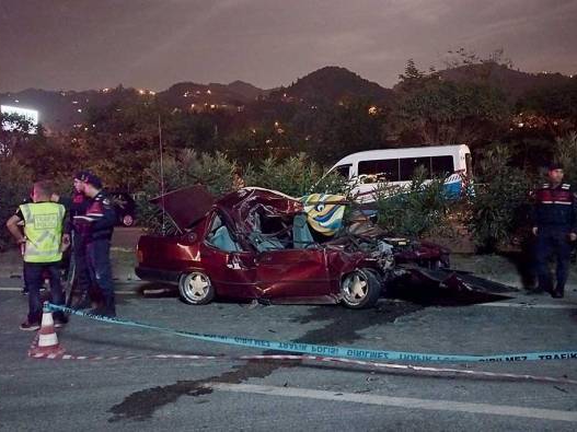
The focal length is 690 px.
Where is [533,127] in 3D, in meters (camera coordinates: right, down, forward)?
(13.59, -4.91, 37.91)

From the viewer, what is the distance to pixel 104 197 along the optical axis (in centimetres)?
846

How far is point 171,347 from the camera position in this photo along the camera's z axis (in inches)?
273

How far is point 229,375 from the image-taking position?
5.86 metres

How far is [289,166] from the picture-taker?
1332 centimetres

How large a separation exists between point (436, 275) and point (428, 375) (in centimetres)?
288

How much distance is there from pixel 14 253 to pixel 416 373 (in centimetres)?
1128

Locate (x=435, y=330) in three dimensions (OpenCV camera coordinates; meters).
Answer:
(1.58, 1.24, 7.40)

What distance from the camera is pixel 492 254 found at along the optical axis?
477 inches

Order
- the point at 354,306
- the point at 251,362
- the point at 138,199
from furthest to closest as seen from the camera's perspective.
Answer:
1. the point at 138,199
2. the point at 354,306
3. the point at 251,362

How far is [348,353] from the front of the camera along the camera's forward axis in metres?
5.56

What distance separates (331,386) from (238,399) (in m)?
0.76

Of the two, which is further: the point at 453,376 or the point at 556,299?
the point at 556,299

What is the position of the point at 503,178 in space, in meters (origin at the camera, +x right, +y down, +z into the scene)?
(3.75, -0.65, 11.97)

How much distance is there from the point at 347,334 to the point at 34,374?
3144 millimetres

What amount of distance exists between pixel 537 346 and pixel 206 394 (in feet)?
10.8

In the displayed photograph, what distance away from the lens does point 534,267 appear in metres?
9.92

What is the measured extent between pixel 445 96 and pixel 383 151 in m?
13.5

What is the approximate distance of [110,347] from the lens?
7029 millimetres

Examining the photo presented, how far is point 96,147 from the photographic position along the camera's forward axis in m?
38.8

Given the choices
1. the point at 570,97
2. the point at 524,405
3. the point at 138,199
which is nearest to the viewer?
the point at 524,405

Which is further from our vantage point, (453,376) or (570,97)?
(570,97)

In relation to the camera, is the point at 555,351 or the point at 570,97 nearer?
the point at 555,351
